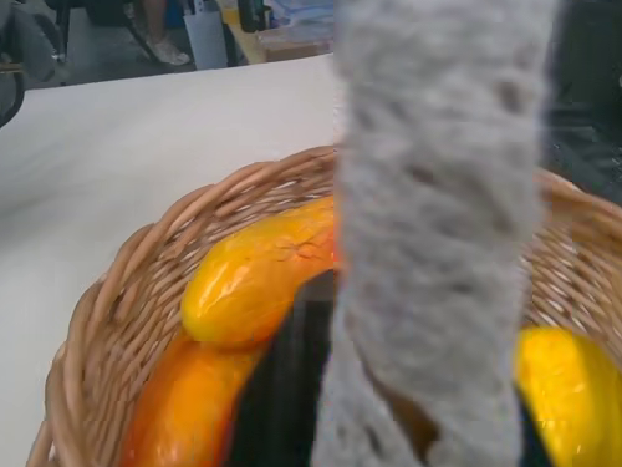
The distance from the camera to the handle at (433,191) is 6.1 cm.
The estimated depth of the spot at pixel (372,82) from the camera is 6.5 cm.
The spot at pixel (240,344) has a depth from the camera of 16.5 cm.
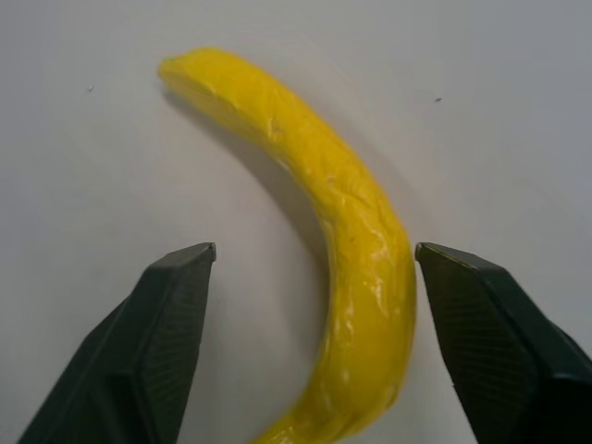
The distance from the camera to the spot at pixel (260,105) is 10.8 cm.
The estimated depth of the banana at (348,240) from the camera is 9.1 cm.
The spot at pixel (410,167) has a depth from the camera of 12.9 cm.
